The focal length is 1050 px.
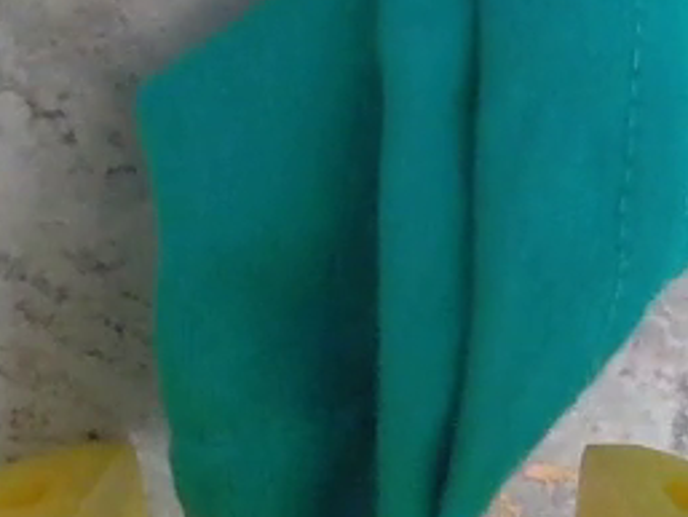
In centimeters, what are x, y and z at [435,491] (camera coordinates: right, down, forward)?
(0.8, 2.0, 9.7)

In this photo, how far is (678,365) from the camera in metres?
0.115

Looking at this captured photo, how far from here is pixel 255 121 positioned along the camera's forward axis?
8.4cm

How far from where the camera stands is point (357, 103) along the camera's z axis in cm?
8.6

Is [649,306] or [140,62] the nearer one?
[140,62]

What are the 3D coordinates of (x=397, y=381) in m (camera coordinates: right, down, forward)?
(0.005, 0.010, 0.093)

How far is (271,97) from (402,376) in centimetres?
2.7

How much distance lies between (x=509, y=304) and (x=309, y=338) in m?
0.018

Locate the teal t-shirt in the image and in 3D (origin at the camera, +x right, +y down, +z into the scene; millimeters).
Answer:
(357, 376), at (1, 10, 95)

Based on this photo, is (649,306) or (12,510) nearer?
(12,510)

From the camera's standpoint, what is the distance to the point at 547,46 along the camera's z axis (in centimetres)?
8.7

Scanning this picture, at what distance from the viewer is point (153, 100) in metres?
0.082

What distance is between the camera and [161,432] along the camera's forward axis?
0.095 metres

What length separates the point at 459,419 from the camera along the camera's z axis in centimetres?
9.5

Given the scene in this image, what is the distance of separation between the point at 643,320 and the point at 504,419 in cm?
2.4

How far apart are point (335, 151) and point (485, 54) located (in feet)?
0.048

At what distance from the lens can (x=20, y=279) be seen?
0.084 metres
